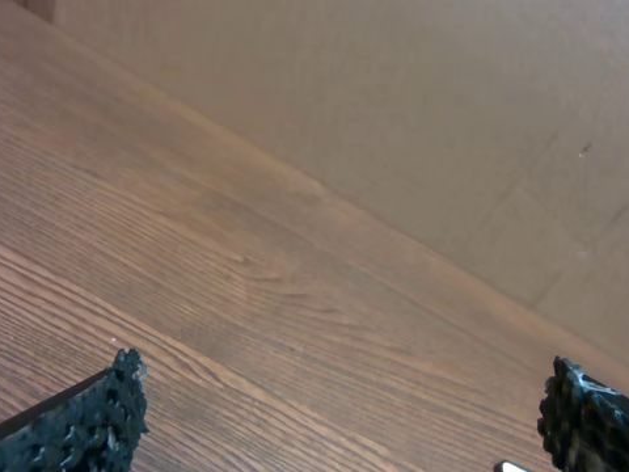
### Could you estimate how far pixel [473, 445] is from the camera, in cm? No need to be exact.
35

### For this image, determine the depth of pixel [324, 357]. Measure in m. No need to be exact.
0.35

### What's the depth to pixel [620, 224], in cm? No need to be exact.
56

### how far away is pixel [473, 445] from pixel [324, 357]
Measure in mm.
147

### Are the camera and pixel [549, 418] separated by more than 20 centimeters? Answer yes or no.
No

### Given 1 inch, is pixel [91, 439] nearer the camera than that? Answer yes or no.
No

